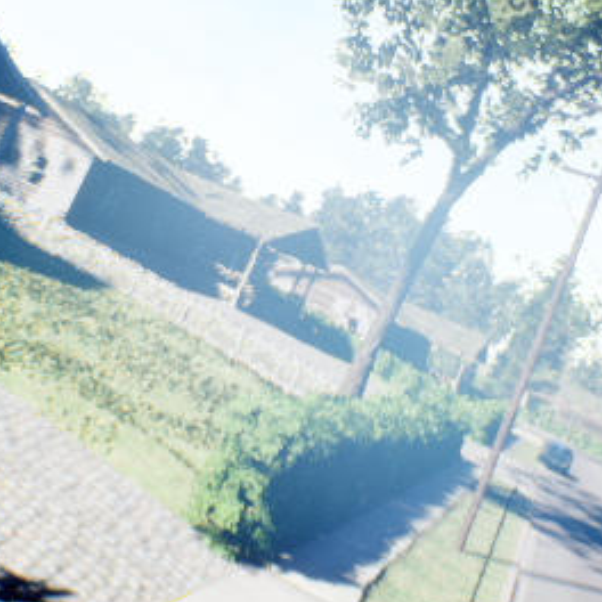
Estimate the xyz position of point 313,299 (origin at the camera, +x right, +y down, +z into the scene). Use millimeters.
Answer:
(1270, -450, 57970)

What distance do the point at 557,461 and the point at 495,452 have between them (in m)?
30.4

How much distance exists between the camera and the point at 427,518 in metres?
18.2

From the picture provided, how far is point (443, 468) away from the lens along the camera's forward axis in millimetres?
26718

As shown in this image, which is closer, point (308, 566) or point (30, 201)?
point (308, 566)

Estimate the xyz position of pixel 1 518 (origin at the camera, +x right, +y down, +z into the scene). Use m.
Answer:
(-3.29, 2.34, 9.00)

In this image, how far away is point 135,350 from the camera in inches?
832

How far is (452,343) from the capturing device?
64132 mm

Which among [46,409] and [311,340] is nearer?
[46,409]

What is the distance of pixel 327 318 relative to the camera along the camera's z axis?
54.6 meters

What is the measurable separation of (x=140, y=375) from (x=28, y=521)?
396 inches

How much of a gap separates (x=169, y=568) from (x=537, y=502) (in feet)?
73.4

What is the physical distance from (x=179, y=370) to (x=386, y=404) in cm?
614

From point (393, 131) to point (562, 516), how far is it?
54.2 feet

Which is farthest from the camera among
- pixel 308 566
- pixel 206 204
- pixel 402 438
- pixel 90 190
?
pixel 206 204

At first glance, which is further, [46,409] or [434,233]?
[434,233]

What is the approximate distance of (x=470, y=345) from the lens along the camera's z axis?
6473 centimetres

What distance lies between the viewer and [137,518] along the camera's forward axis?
1077cm

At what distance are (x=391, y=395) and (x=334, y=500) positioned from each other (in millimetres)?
7251

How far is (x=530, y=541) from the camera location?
840 inches

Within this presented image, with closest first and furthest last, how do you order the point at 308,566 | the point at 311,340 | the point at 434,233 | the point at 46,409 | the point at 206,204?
the point at 308,566, the point at 46,409, the point at 434,233, the point at 206,204, the point at 311,340

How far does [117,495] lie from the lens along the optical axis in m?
11.1

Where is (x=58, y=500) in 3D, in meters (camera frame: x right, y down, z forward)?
(-3.01, 2.42, 10.10)
